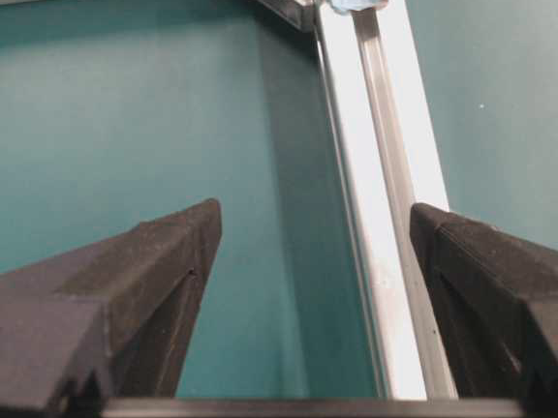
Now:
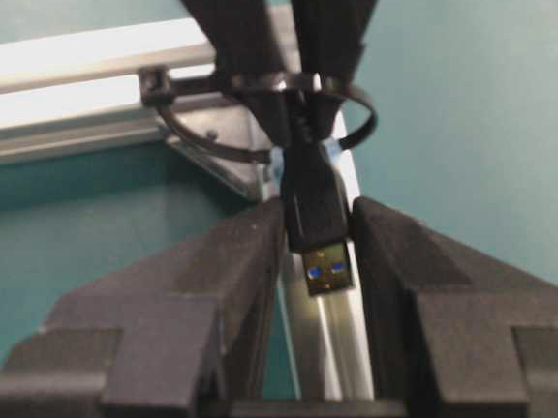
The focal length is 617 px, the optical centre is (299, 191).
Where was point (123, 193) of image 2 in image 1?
[185, 25]
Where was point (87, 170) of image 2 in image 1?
[152, 4]
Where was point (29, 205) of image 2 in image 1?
[99, 33]
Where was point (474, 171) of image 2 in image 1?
[507, 18]
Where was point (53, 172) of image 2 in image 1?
[121, 5]
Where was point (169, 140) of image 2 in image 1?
out of view
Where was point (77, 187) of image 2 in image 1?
[143, 18]
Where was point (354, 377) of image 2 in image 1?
[398, 171]
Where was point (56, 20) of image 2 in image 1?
out of view
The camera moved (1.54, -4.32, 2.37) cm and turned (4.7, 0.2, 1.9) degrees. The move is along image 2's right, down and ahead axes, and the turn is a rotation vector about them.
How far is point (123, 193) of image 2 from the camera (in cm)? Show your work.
Match in image 1: (185, 25)
Lens distortion: small
Without the rotation = (185, 25) rotated by (-4.7, -0.2, -1.9) degrees = (180, 82)
Parallax in y = 82 - 193 = -111 px
Pixels from centre = 82 - 191 = -109 px
Depth = (focal length · move down - pixels from centre · move ahead) / parallax = (617 · (-4.32) - (-109) · 2.37) / (-111) = (-2665.44 - (-258.33)) / (-111) = -2407.11 / (-111) = 21.7 cm
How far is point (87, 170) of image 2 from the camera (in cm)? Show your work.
Match in image 1: (152, 4)
Lens distortion: small
Without the rotation = (152, 4) rotated by (-4.7, -0.2, -1.9) degrees = (148, 63)
Parallax in y = 63 - 170 = -107 px
Pixels from centre = 63 - 191 = -128 px
Depth = (focal length · move down - pixels from centre · move ahead) / parallax = (617 · (-4.32) - (-128) · 2.37) / (-107) = (-2665.44 - (-303.36)) / (-107) = -2362.08 / (-107) = 22.1 cm
